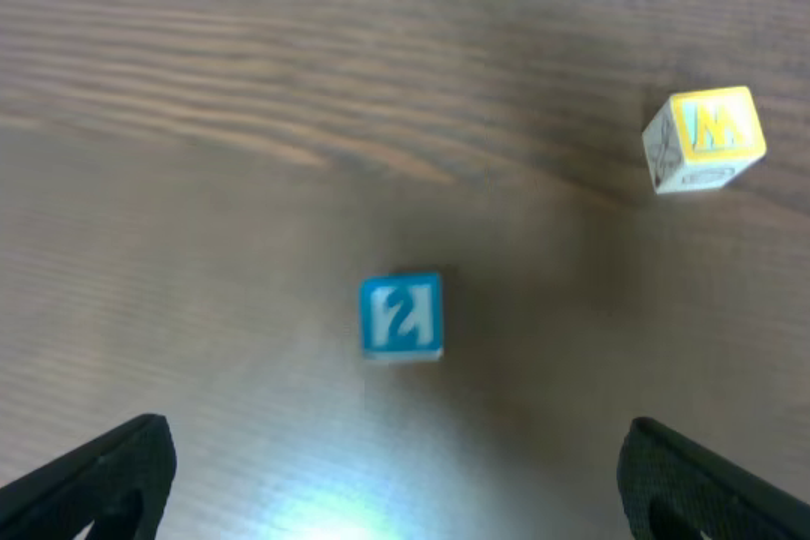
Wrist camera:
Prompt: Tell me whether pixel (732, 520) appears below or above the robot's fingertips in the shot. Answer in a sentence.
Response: In the shot, pixel (732, 520) is below the robot's fingertips.

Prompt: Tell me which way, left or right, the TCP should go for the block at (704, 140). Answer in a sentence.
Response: The block at (704, 140) lies to the gripper's right.

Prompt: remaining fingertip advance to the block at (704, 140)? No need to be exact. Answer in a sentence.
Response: The gripper's remaining advance to be level with the block at (704, 140) is 5 inches.

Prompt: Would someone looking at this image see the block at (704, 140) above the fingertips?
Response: Yes.

